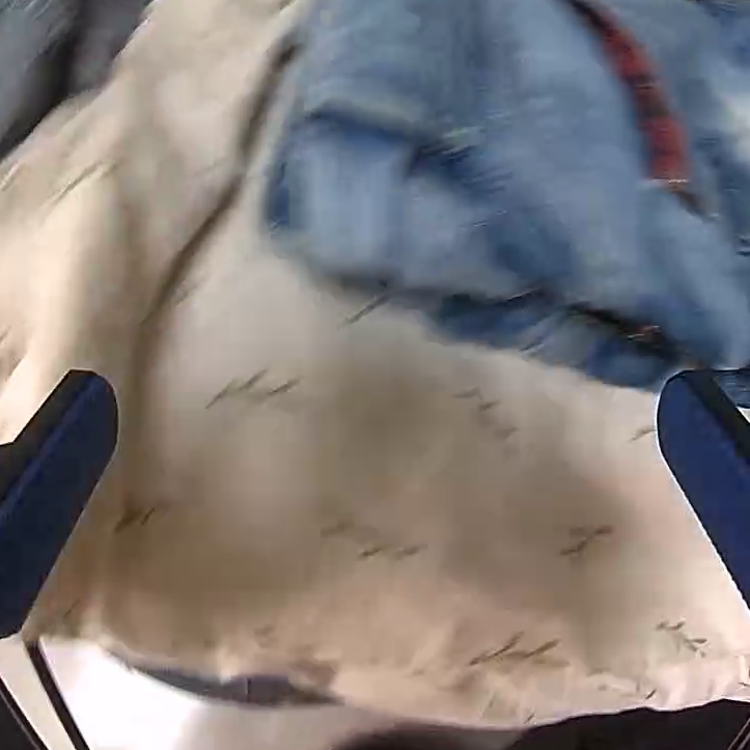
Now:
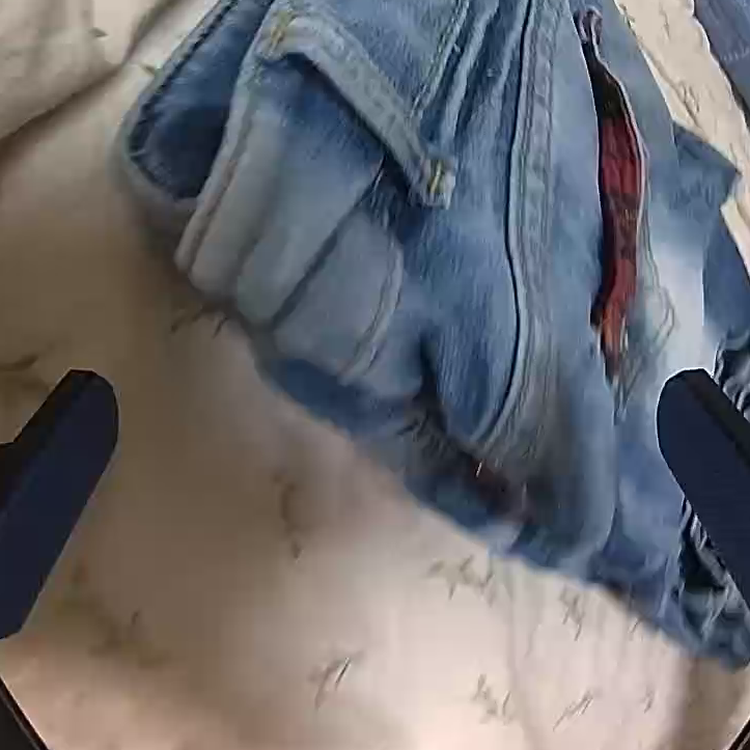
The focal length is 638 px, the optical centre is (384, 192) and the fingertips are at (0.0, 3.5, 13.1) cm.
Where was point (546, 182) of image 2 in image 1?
[555, 97]
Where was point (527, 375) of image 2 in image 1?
[602, 232]
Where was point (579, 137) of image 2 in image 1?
[579, 53]
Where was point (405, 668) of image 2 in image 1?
[654, 530]
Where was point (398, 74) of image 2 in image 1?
[407, 84]
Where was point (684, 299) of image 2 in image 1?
out of view
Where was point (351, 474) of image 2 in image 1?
[534, 379]
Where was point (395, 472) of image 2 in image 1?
[568, 363]
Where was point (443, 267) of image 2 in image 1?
[491, 188]
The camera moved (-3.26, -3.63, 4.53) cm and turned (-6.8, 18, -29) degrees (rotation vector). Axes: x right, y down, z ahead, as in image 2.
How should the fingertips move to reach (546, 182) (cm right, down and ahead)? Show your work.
Same point in image 1: (555, 97)
Lens distortion: small
With the camera's turn undone = (555, 97) rotated by (6.8, -18, 29) degrees = (402, 71)
Disparity in x = 402 − 546 = -144 px
Pixels from centre = 402 − 384 = 18 px
Depth = (focal length × move right − pixels from centre × move ahead) / disparity = (638 × (-3.26) − 18 × 4.53) / (-144) = (-2079.88 − 81.54) / (-144) = -2161.42 / (-144) = 15.0 cm
Right of the camera = (x − centre x) × depth / focal length = (546 − 384) × 15.0 / 638 = 3.8 cm
Down from the camera = (y − centre y) × depth / focal length = (182 − 192) × 15.0 / 638 = -0.2 cm
Offset = (right, down, depth) − fingertips = (3.8, -0.2, 15.0) − (0.0, 3.5, 13.1) = (3.8, -3.7, 1.9) cm
Between the fingers? no
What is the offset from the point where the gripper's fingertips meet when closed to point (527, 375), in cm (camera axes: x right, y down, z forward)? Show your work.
Same point in image 1: (602, 232)
Lens distortion: small
With the camera's turn undone = (602, 232) rotated by (6.8, -18, 29) degrees = (375, 205)
Disparity in y = 205 − 375 = -170 px
Pixels from centre = 205 − 192 = 13 px
Depth = (focal length × move down − pixels from centre × move ahead) / disparity = (638 × (-3.63) − 13 × 4.53) / (-170) = (-2315.94 − 58.89) / (-170) = -2374.83 / (-170) = 14.0 cm
Right of the camera ≈ 3.3 cm
Down from the camera ≈ 4.2 cm
Offset = (right, down, depth) − fingertips = (3.3, 4.2, 14.0) − (0.0, 3.5, 13.1) = (3.3, 0.7, 0.9) cm
Between the fingers? maybe
